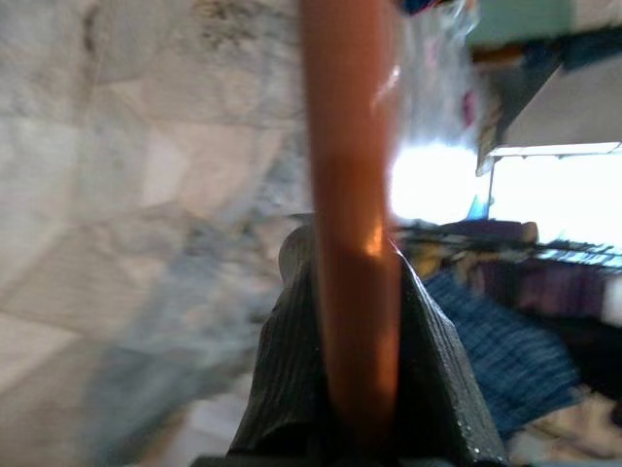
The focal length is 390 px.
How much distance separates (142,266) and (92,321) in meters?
0.135

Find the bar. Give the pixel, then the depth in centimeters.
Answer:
[348, 146], 6.4 centimeters

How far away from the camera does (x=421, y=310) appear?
6.6 cm

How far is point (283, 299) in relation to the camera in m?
0.071

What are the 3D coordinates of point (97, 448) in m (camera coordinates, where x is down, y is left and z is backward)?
(0.433, 0.427, -0.782)

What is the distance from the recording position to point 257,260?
41.13 inches

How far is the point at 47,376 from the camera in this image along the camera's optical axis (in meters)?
0.725

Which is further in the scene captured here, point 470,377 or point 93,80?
point 93,80

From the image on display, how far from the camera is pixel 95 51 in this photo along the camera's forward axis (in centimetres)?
69.1

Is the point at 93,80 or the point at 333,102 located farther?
the point at 93,80

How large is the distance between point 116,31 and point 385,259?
2.741 feet

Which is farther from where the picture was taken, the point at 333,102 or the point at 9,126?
the point at 9,126

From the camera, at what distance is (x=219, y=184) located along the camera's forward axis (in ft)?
2.990

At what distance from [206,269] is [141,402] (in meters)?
0.305

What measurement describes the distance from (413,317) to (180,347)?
2.959 ft

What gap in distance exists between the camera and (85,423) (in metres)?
0.765

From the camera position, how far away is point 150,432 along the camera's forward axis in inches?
33.28

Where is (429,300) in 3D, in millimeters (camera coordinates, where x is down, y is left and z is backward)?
(13, -22, -72)
